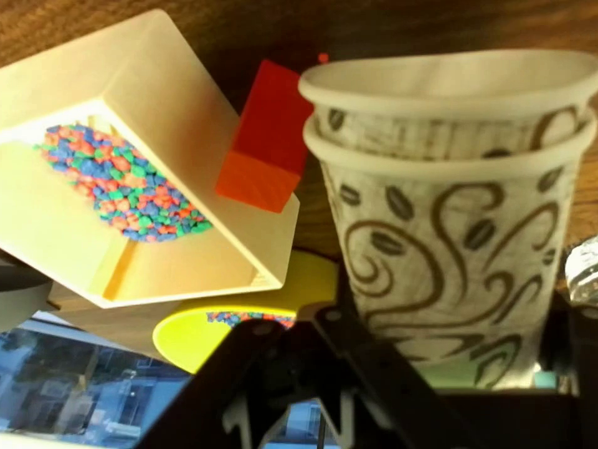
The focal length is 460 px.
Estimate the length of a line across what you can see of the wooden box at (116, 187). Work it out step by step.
Physical size ≈ 14.4 cm
Edges: (62, 45), (159, 300)
Size in pixels = √((159 - 62)² + (300 - 45)²) = 273 px
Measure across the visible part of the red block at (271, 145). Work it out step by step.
Physical size ≈ 6.1 cm
Edges: (249, 204), (298, 75)
Size in pixels = √((298 - 249)² + (204 - 75)²) = 138 px
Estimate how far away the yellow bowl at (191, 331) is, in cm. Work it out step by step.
Physical size ≈ 14.1 cm
Edges: (160, 352), (334, 262)
Size in pixels = √((334 - 160)² + (352 - 262)²) = 196 px
Depth = focal length · physical size / size in pixels = 460 · 14.1 / 196 = 33.1 cm
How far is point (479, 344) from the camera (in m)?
0.122
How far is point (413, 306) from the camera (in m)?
0.116
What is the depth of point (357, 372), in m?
0.093
